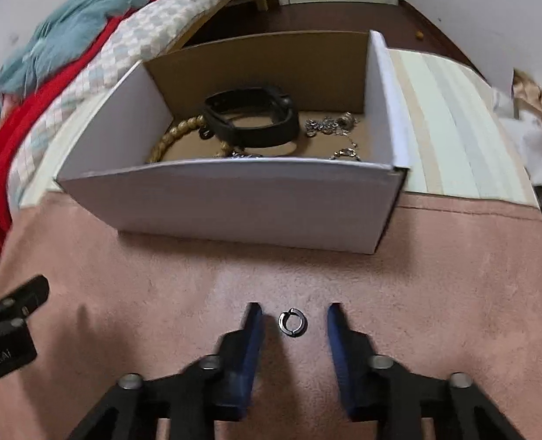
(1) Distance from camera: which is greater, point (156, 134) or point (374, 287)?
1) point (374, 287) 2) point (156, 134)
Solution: 2
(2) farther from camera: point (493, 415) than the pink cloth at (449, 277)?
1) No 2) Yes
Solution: 1
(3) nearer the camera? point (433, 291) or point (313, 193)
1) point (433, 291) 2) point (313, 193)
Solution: 2
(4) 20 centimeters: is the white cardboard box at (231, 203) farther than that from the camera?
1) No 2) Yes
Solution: 1
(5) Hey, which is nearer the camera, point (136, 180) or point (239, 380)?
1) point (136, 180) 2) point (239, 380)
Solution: 2
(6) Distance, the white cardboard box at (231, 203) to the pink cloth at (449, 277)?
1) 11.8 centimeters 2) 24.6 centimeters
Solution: 1
